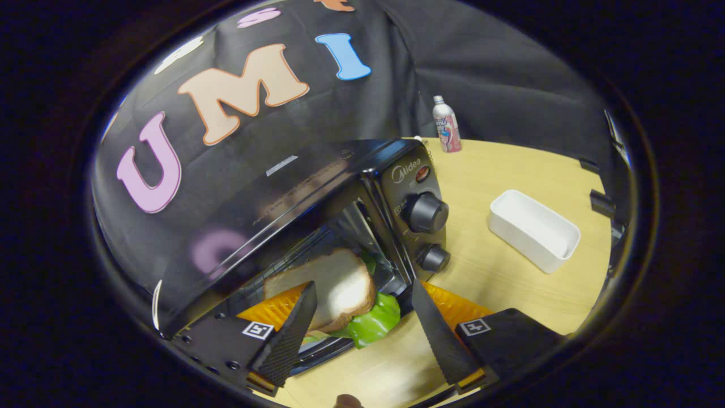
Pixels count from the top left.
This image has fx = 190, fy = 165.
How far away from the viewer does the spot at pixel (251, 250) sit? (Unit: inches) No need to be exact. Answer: 3 inches.
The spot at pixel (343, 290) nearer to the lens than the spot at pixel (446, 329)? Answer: No.
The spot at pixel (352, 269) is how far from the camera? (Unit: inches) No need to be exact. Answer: 6 inches.
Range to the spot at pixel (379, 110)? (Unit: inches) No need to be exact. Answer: 25 inches.
